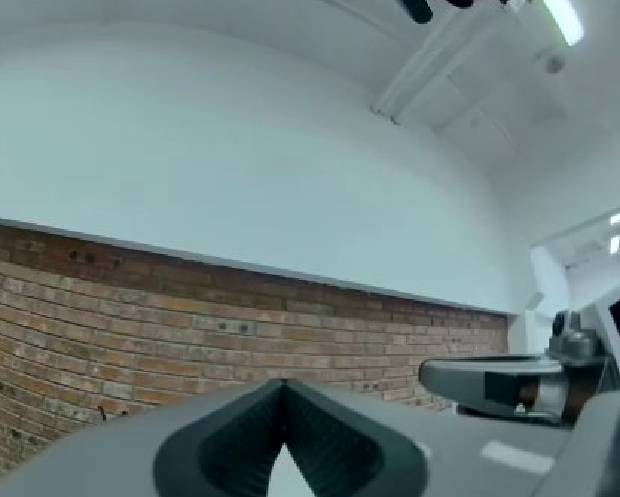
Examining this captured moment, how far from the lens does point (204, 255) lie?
2.294 ft

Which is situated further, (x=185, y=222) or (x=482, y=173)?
(x=482, y=173)

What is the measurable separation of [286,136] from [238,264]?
688 millimetres

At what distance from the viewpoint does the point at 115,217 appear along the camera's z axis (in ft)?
1.965

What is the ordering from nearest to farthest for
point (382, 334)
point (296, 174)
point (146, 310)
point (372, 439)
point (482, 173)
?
point (372, 439), point (146, 310), point (296, 174), point (382, 334), point (482, 173)

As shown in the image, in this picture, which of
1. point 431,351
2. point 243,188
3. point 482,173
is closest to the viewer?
point 243,188

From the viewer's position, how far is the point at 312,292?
0.981 meters

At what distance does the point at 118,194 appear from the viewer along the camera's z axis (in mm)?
627

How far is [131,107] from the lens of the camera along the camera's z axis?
0.754 meters

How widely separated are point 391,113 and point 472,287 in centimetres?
138.4

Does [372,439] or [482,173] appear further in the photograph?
[482,173]

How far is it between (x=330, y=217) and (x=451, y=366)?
883 mm

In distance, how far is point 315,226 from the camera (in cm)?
93.6

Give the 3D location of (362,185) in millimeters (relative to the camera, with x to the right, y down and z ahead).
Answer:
(272, -331, 1164)

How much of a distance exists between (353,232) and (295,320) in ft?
1.525

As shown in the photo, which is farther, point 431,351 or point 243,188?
point 431,351

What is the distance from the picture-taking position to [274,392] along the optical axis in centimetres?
8.9

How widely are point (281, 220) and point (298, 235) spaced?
87 mm

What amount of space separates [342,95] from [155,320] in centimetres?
172.7

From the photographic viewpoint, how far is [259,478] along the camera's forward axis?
66 mm

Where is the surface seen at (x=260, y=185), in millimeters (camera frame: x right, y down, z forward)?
(-195, -260, 890)

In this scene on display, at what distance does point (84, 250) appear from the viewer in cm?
61.6

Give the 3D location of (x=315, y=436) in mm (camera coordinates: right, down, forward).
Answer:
(4, 75, 72)
